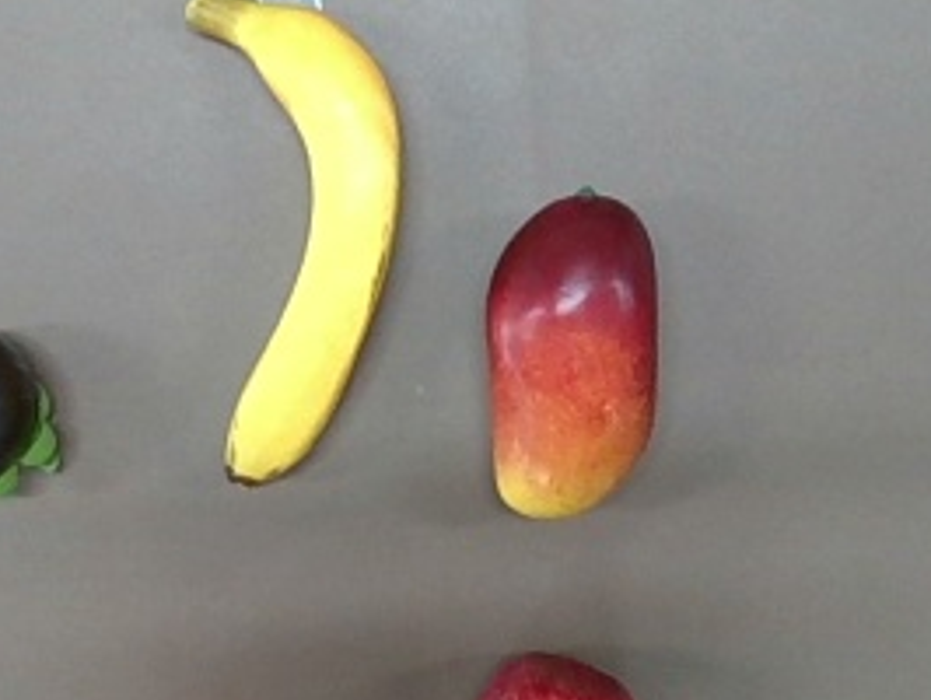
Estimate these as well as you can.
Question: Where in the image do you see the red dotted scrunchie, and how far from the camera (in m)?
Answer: No red dotted scrunchie in view, so I can't say.

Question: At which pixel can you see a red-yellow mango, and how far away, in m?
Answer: (572, 351), 0.48 m

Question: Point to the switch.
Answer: I don't see any switch in this image.

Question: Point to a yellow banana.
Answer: (316, 243)

